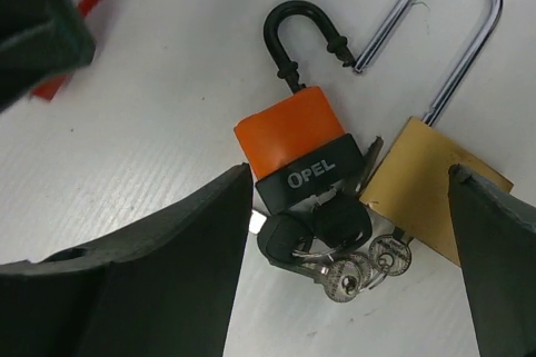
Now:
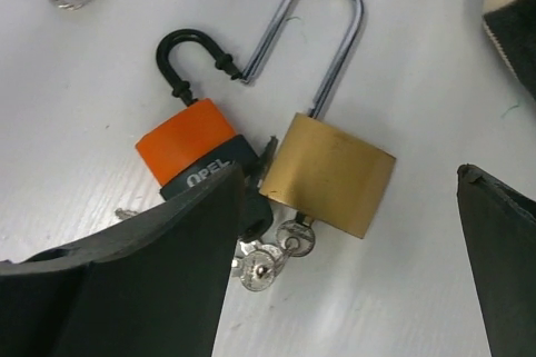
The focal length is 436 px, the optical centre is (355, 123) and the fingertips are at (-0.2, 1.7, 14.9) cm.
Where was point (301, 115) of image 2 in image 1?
[416, 119]
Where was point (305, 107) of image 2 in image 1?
[420, 110]
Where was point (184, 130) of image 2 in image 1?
[288, 120]
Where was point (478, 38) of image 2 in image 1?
out of view
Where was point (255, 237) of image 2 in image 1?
[351, 248]
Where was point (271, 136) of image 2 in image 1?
[377, 136]
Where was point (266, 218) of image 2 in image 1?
[364, 230]
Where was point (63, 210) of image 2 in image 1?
[148, 181]
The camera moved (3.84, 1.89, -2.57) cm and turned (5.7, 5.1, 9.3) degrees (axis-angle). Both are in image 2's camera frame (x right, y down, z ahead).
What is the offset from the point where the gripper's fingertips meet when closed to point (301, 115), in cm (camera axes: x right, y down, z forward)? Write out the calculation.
Match in image 1: (416, 119)
Lens distortion: small
Corrected for the turn = (416, 119) rotated by (-5.7, -5.1, -9.3) degrees = (379, 156)
Parallax in x = 379 − 301 = 78 px
Pixels from centre = 379 − 355 = 24 px
Depth = (focal length × move right − pixels from centre × move ahead) / parallax = (436 × 3.84 − 24 × (-2.57)) / 78 = (1674.24 − (-61.68)) / 78 = 1735.92 / 78 = 22.3 cm
Right of the camera = (x − centre x) × depth / focal length = (301 − 355) × 22.3 / 436 = -2.8 cm
Down from the camera = (y − centre y) × depth / focal length = (115 − 123) × 22.3 / 436 = -0.4 cm
From the fingertips = (right, down, depth) − fingertips = (-2.8, -0.4, 22.3) − (-0.2, 1.7, 14.9) = (-2.6, -2.1, 7.4) cm
Would the fingertips close on that exact spot? no
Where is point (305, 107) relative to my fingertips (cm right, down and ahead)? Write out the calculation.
Match in image 1: (420, 110)
Lens distortion: small
Corrected for the turn = (420, 110) rotated by (-5.7, -5.1, -9.3) degrees = (382, 146)
Parallax in x = 382 − 305 = 77 px
Pixels from centre = 382 − 355 = 27 px
Depth = (focal length × move right − pixels from centre × move ahead) / parallax = (436 × 3.84 − 27 × (-2.57)) / 77 = (1674.24 − (-69.39)) / 77 = 1743.63 / 77 = 22.6 cm
Right of the camera = (x − centre x) × depth / focal length = (305 − 355) × 22.6 / 436 = -2.6 cm
Down from the camera = (y − centre y) × depth / focal length = (107 − 123) × 22.6 / 436 = -0.8 cm
From the fingertips = (right, down, depth) − fingertips = (-2.6, -0.8, 22.6) − (-0.2, 1.7, 14.9) = (-2.4, -2.5, 7.7) cm
Would the fingertips close on that exact spot? no
